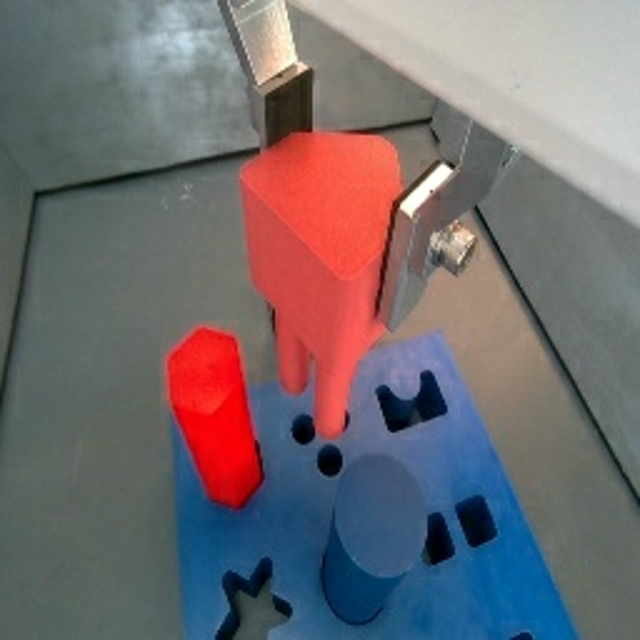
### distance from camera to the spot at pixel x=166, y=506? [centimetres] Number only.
31.3

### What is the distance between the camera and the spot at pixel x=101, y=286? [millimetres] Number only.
417

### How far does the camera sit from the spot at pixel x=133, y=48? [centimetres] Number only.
47.8

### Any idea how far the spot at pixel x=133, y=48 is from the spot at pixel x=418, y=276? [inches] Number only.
19.8

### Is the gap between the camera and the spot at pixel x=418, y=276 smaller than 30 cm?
yes

